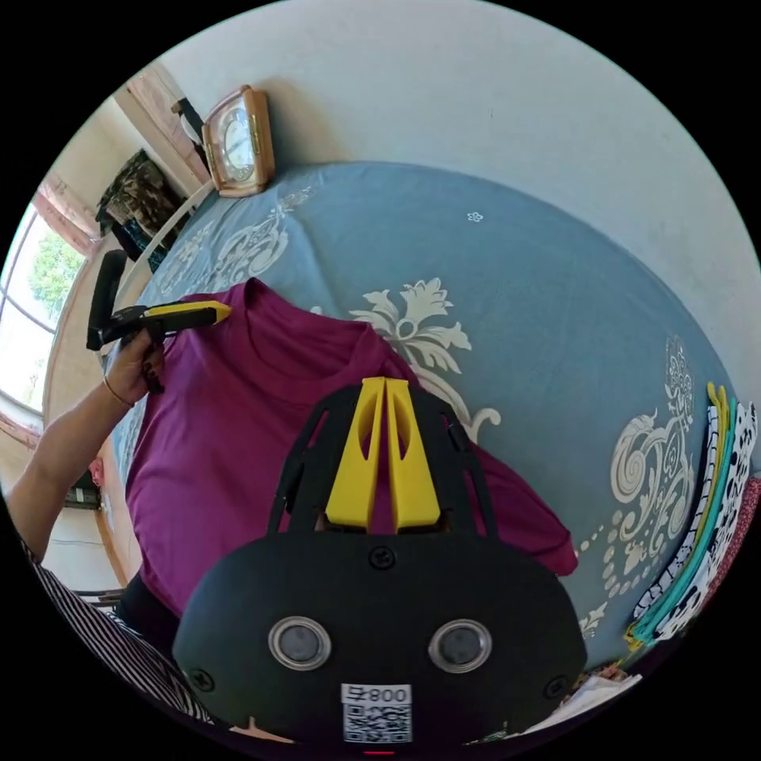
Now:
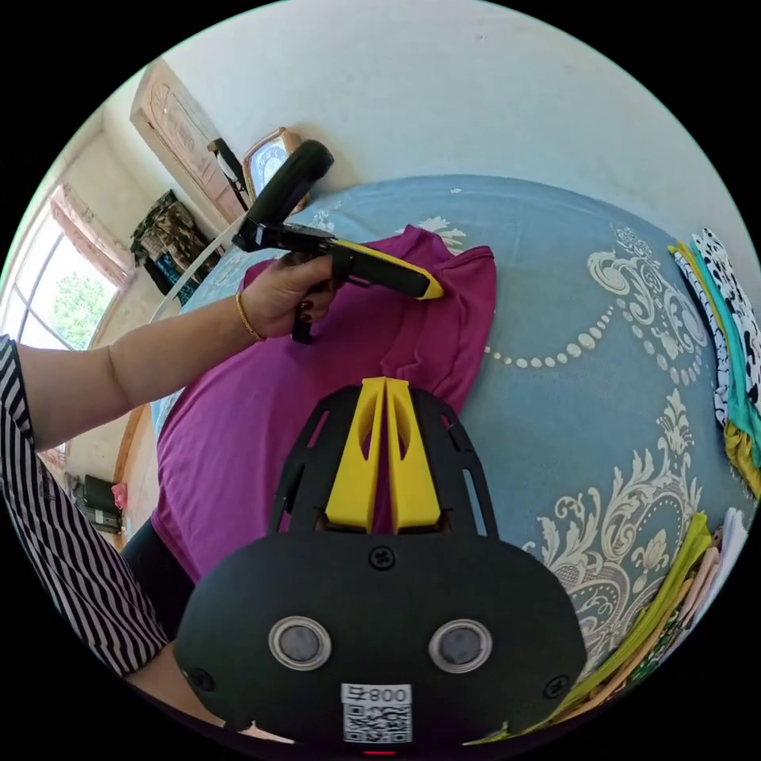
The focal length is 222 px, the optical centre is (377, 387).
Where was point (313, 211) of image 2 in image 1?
[272, 198]
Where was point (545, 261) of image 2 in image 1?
[562, 441]
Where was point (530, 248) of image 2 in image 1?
[553, 405]
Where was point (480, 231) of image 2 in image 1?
[491, 342]
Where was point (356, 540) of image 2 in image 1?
on the gripper
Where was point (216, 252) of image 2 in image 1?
[186, 213]
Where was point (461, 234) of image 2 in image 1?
[460, 340]
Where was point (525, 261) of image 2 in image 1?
[534, 439]
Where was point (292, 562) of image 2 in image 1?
on the gripper
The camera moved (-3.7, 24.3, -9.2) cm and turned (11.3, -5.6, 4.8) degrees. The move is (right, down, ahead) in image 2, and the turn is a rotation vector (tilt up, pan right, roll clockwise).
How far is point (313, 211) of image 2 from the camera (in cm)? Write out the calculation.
Same point in image 1: (272, 198)
Lens distortion: too large to triangulate
Estimated depth ≈ 61.5 cm
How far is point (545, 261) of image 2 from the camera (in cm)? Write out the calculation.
Same point in image 1: (562, 441)
Lens distortion: too large to triangulate
Estimated depth ≈ 23.0 cm
